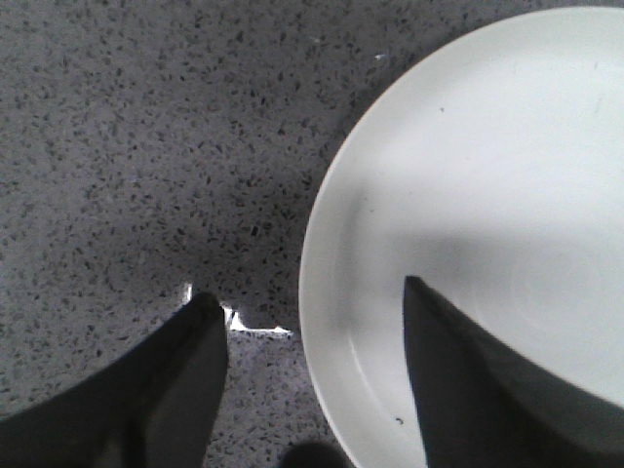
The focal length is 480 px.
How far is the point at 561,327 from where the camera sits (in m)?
0.171

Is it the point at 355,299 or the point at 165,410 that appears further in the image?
the point at 355,299

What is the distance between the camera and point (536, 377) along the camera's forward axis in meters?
0.078

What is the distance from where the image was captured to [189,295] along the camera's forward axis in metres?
0.177

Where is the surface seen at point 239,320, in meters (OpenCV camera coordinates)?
(-0.027, 0.040, 0.177)

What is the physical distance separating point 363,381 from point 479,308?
0.049 meters

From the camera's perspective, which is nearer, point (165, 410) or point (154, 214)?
point (165, 410)

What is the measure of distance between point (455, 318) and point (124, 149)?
0.133 metres

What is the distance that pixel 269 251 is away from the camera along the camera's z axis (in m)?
0.176

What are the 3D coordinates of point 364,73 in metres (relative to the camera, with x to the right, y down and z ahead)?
(0.019, -0.050, 0.174)

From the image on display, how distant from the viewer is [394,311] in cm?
17.2

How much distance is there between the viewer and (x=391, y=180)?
16.8 cm

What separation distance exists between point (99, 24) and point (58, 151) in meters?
0.049

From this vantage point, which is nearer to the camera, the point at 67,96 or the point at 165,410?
the point at 165,410

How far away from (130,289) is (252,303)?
45 millimetres

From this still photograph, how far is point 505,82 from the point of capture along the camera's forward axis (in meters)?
0.167

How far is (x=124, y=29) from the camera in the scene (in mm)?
177

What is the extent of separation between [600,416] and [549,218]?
0.381ft

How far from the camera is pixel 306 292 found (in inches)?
6.28

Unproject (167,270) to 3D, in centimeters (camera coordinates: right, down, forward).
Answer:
(-5.4, 2.2, 17.7)

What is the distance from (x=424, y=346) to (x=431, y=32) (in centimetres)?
11.6
